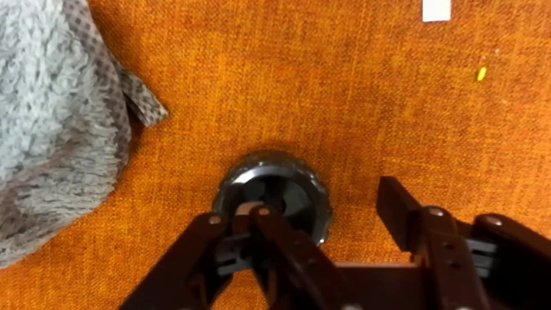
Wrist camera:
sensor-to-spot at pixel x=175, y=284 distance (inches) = 3.4
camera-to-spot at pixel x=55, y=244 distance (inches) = 7.3
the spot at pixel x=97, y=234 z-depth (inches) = 7.2
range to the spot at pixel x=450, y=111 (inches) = 6.7
